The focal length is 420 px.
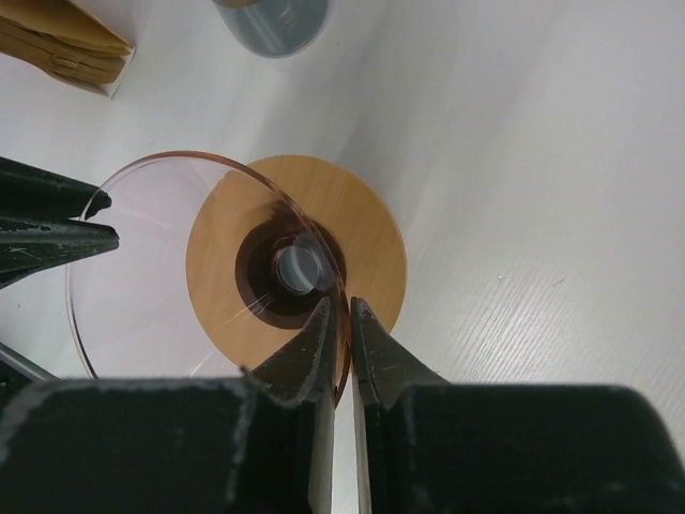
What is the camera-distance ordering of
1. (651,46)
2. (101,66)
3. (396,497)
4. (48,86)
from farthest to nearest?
1. (48,86)
2. (101,66)
3. (651,46)
4. (396,497)

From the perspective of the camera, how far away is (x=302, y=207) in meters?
0.213

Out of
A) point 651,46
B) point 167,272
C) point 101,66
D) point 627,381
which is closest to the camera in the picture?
point 167,272

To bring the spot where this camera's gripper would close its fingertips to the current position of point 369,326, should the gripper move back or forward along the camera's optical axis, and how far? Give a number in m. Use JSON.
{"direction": "back", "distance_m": 0.037}

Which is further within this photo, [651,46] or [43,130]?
[43,130]

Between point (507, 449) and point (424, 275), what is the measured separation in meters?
0.314

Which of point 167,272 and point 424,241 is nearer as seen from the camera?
point 167,272

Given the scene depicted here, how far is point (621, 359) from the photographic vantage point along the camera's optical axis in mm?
315

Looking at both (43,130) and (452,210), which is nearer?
(452,210)

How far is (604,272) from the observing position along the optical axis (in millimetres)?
312

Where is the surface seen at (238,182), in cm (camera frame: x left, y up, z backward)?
(4.8, 3.4, -18.5)

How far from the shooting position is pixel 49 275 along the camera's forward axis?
1.396 ft

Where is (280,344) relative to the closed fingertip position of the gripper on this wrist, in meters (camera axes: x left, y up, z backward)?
(0.034, -0.027, -0.070)

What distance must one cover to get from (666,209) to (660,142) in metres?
0.048

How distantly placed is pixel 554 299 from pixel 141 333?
28.6 cm

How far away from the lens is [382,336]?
0.104 metres

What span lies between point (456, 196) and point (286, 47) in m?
0.185

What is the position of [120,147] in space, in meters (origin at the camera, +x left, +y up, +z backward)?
(0.215, 0.107, -0.392)

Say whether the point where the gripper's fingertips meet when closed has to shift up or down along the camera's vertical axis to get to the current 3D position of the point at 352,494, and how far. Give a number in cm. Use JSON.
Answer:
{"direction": "down", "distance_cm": 19.4}

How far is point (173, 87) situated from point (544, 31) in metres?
0.310

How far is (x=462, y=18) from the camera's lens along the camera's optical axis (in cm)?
31.6

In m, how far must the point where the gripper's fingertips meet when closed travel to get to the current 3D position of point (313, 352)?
0.056

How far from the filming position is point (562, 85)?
0.306 meters

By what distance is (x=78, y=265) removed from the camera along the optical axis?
170 mm

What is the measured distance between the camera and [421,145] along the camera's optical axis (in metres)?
0.332

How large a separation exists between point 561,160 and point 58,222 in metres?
0.316

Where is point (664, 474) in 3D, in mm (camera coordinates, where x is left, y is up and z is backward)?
(-23, -16, -31)
